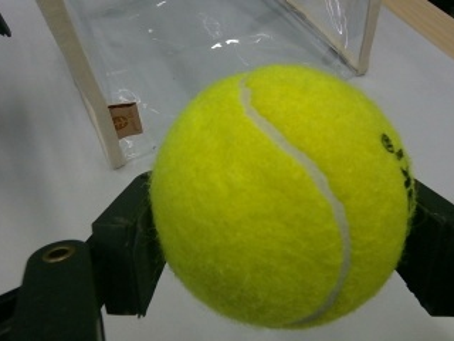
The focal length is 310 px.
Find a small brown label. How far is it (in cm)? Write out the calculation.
Pixel: (124, 111)
Edges: (114, 122), (138, 115)
Size in the image = √((138 - 114)² + (122 - 115)²) = 25 px
Physical size ≈ 1.7 cm
Depth = focal length × physical size / size in the image = 310 × 1.7 / 25 = 21.1 cm
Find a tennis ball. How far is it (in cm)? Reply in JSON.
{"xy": [283, 188], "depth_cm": 5.5}
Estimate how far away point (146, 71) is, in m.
0.294
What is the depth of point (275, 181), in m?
0.055
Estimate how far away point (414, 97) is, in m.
0.291
